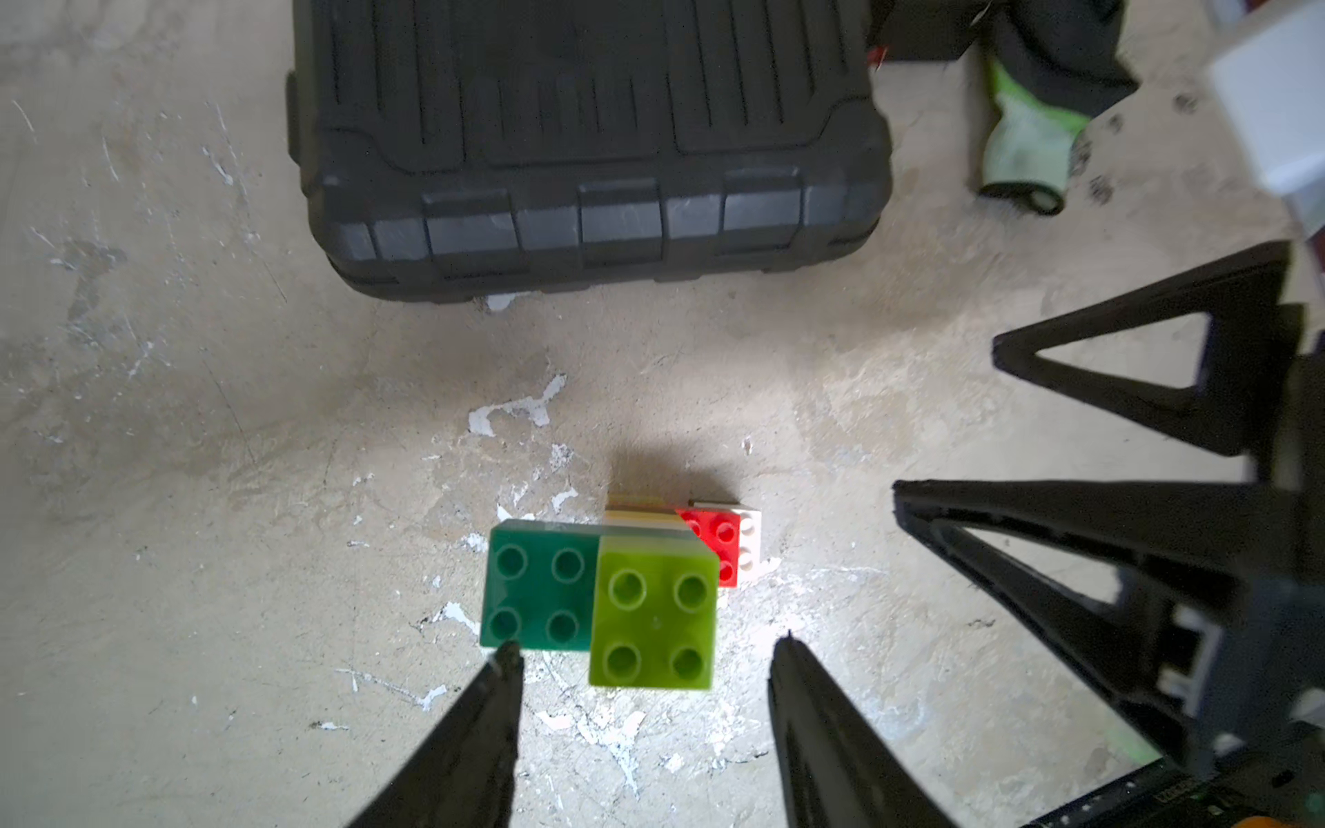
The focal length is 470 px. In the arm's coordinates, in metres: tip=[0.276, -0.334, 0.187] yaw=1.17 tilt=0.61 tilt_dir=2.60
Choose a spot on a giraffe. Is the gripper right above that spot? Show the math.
Giraffe: pixel (630, 602)
Going straight down, the gripper lands at: (650, 638)
Offset right in the picture: about -0.006 m
Offset up in the picture: about 0.008 m
Picture right, in the arm's axes = (cos(yaw), sin(yaw)) = (cos(1.17), sin(1.17)) = (0.390, 0.921)
Picture up, in the arm's axes = (-sin(yaw), cos(yaw)) = (-0.921, 0.390)
Move = offset right * picture right + offset up * picture up = -0.006 * (0.390, 0.921) + 0.008 * (-0.921, 0.390) = (-0.010, -0.002) m
Goal = tip + move = (0.276, -0.334) + (-0.010, -0.002) = (0.266, -0.336) m
Length of the move = sqrt((-0.010)^2 + (-0.002)^2) = 0.010 m
Lined up (within 0.02 m)? 0.010 < 0.02, so yes
